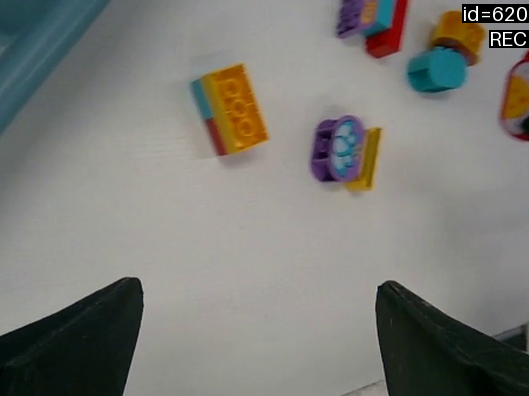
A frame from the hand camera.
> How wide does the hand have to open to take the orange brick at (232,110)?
About 3.5 centimeters.
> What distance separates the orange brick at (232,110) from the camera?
About 35.5 centimeters.
